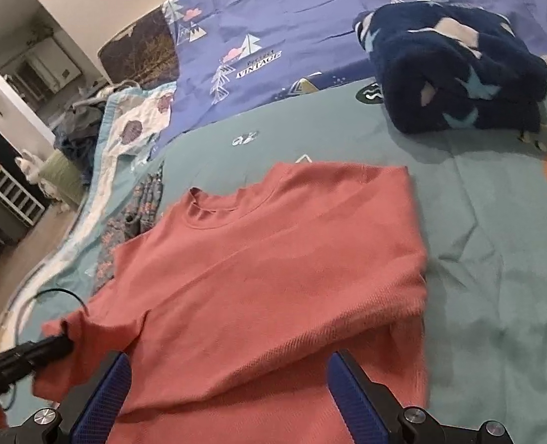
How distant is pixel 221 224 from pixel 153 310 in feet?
0.354

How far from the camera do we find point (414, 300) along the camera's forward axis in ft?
0.492

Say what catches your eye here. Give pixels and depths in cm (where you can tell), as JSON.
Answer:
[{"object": "teal cover", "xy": [527, 270]}, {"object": "folded navy star blanket", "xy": [452, 71], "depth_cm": 23.6}]

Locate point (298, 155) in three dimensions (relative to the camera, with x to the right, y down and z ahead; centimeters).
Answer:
(3.1, -7.8, 35.6)

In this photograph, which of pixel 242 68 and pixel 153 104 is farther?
pixel 153 104

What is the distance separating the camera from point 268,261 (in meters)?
0.236

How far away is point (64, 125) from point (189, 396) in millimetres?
1267

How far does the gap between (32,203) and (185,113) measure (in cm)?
352.1

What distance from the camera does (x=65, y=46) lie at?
2.554 metres

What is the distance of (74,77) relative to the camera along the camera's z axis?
2.843 metres

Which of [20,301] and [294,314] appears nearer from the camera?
[294,314]

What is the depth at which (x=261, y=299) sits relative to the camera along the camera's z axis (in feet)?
0.698

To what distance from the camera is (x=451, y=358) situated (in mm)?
141

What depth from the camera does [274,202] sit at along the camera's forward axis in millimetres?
293

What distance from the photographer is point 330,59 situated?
2.132 feet

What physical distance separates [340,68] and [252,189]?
44.7 centimetres

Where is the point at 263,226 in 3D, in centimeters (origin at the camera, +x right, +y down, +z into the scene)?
(-0.9, 0.4, 27.2)

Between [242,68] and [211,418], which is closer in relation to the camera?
[211,418]
